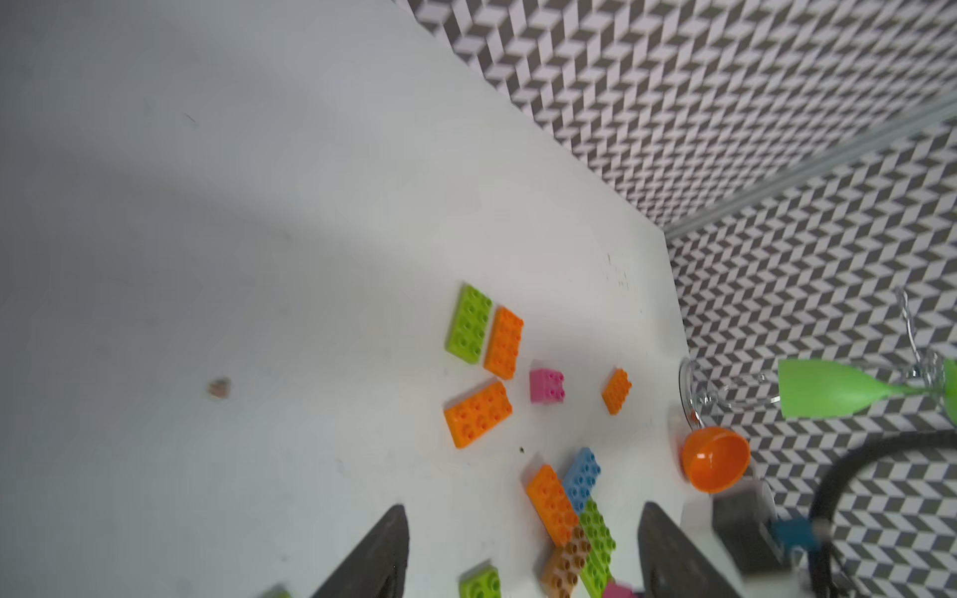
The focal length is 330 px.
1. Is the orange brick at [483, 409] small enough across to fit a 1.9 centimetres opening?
No.
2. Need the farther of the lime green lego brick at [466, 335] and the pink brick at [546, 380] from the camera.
The pink brick.
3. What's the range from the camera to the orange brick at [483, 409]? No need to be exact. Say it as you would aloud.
Thirty centimetres.
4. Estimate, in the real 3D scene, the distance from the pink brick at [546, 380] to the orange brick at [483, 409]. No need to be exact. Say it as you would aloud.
Eight centimetres.
